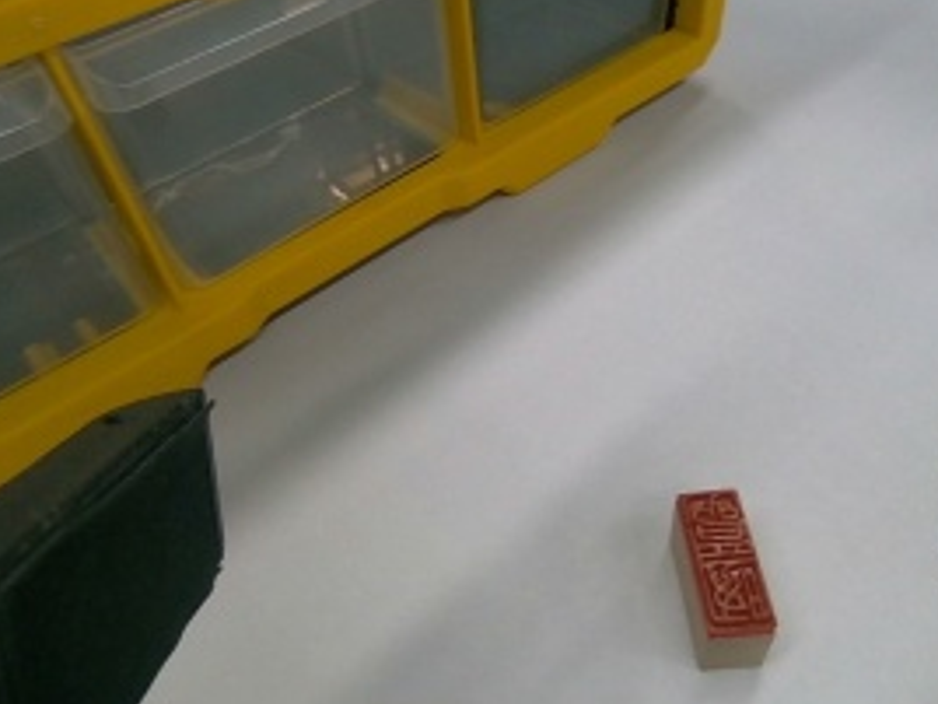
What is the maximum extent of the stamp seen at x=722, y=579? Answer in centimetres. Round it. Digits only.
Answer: 4
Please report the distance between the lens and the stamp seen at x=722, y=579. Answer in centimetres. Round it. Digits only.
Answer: 17
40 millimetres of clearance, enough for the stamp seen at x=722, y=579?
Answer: yes
